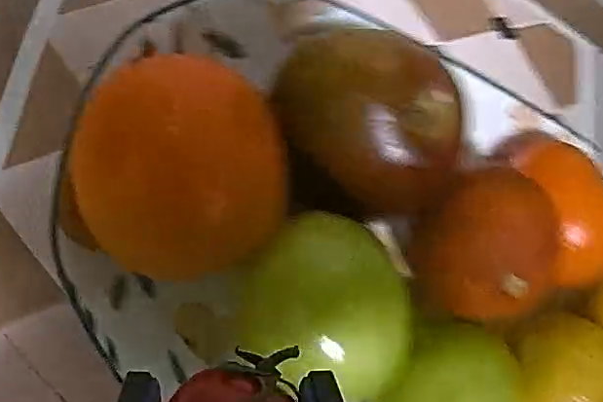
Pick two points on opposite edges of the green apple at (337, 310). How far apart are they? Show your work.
Actual size ≈ 5.5 cm
Opposite edges: (259, 258), (406, 356)
Size in pixels = √((406 − 259)² + (356 − 258)²) = 177 px
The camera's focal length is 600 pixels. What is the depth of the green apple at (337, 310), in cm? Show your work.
Depth = focal length × actual size ÷ size in pixels = 600 × 5.5 ÷ 177 = 18.6 cm
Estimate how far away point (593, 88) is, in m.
0.30
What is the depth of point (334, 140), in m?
0.18
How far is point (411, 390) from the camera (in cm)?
18.6
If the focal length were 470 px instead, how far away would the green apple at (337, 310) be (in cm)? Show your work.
Depth = focal length × actual size ÷ size in pixels = 470 × 5.5 ÷ 177 = 14.6 cm
